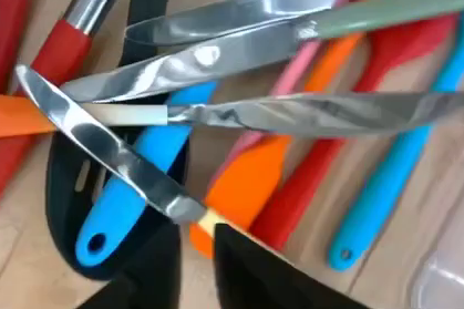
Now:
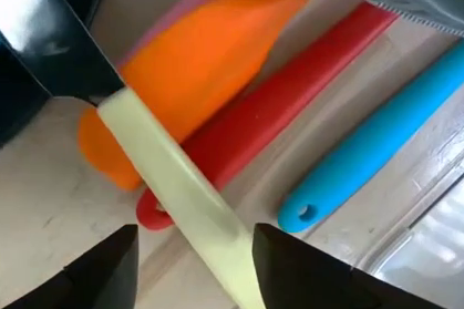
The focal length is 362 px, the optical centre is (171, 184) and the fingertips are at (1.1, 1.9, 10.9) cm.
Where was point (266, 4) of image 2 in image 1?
[269, 145]
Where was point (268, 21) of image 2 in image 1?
[273, 152]
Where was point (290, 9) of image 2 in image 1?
[284, 142]
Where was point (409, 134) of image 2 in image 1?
[405, 179]
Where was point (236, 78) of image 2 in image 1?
[267, 186]
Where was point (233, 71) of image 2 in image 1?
[267, 183]
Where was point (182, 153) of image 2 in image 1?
[247, 233]
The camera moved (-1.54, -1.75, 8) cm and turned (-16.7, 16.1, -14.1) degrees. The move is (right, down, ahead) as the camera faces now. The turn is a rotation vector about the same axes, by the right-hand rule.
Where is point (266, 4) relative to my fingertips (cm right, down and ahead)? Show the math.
Same point in image 1: (269, 145)
Lens distortion: small
Without the rotation = (269, 145) rotated by (16.7, -16.1, 14.1) degrees = (188, 50)
Parallax in x = 188 - 266 = -78 px
Pixels from centre = 188 - 171 = 17 px
Depth = (focal length * move right - pixels from centre * move ahead) / parallax = (362 * (-1.54) - 17 * 8) / (-78) = (-557.48 - 136) / (-78) = -693.48 / (-78) = 8.9 cm
Right of the camera = (x - centre x) * depth / focal length = (266 - 171) * 8.9 / 362 = 2.3 cm
Down from the camera = (y - centre y) * depth / focal length = (4 - 184) * 8.9 / 362 = -4.4 cm
Offset = (right, down, depth) - fingertips = (2.3, -4.4, 8.9) - (1.1, 1.9, 10.9) = (1.2, -6.3, -2.0) cm
Would the fingertips close on that exact spot? no
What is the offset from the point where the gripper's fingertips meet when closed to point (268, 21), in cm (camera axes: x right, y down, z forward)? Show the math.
Same point in image 1: (273, 152)
Lens distortion: small
Without the rotation = (273, 152) rotated by (16.7, -16.1, 14.1) degrees = (190, 58)
Parallax in x = 190 - 268 = -78 px
Pixels from centre = 190 - 171 = 19 px
Depth = (focal length * move right - pixels from centre * move ahead) / parallax = (362 * (-1.54) - 19 * 8) / (-78) = (-557.48 - 152) / (-78) = -709.48 / (-78) = 9.1 cm
Right of the camera = (x - centre x) * depth / focal length = (268 - 171) * 9.1 / 362 = 2.4 cm
Down from the camera = (y - centre y) * depth / focal length = (21 - 184) * 9.1 / 362 = -4.1 cm
Offset = (right, down, depth) - fingertips = (2.4, -4.1, 9.1) - (1.1, 1.9, 10.9) = (1.3, -6.0, -1.8) cm
Would the fingertips close on that exact spot? no
